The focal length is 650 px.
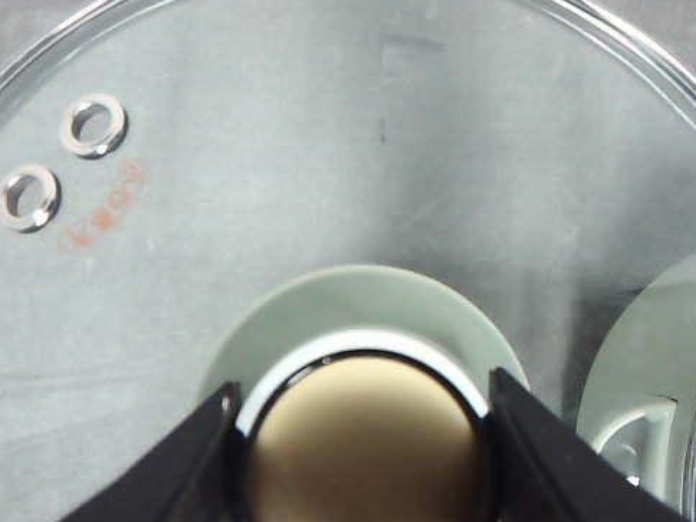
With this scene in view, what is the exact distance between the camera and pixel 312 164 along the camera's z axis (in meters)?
0.427

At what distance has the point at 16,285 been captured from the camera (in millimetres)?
390

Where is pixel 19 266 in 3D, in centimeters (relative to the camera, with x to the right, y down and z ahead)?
(-18.8, 0.3, 38.5)

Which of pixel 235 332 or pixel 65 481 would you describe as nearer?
pixel 235 332

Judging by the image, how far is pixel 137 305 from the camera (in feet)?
1.320

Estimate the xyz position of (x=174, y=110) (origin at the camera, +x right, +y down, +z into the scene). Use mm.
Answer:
(-104, -91, 395)

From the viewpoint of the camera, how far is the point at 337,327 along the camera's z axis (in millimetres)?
118

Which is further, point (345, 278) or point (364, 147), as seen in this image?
point (364, 147)

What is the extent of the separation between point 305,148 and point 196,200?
0.262 ft

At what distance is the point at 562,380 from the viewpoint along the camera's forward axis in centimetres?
42.9

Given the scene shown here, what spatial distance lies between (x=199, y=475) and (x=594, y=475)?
2.13 inches

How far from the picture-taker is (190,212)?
0.390 metres

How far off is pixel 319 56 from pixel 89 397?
10.02 inches

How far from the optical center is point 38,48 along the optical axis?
0.164 m

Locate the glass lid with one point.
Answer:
(330, 151)

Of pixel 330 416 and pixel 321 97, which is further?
pixel 321 97

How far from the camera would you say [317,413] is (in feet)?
0.355

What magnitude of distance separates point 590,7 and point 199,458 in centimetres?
14.5
